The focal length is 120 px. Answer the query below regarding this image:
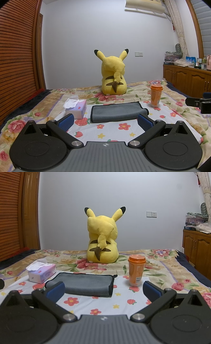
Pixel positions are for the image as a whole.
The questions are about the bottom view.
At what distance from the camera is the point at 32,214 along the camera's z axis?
66.51 inches

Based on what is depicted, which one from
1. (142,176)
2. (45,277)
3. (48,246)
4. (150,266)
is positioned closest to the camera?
(45,277)

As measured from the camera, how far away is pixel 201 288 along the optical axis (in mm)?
456

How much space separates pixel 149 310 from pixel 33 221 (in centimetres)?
222.8

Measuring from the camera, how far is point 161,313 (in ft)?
0.18

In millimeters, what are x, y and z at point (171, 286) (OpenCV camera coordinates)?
(334, 146, 528)

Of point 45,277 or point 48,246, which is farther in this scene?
point 48,246

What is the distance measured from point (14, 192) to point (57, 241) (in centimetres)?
128.3

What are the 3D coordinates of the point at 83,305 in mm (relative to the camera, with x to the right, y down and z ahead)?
(-79, 169, 399)

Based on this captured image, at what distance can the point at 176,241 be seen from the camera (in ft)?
5.67

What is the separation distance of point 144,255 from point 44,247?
1.83 meters

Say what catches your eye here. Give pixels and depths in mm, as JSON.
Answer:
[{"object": "orange cup", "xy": [136, 270], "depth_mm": 500}]

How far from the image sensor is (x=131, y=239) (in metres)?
1.82

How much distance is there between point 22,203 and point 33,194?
41.29 inches

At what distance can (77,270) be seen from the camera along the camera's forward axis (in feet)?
2.51

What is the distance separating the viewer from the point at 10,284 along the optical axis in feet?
1.54

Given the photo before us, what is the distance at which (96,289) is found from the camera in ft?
1.52

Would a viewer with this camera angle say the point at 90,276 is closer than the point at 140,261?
No
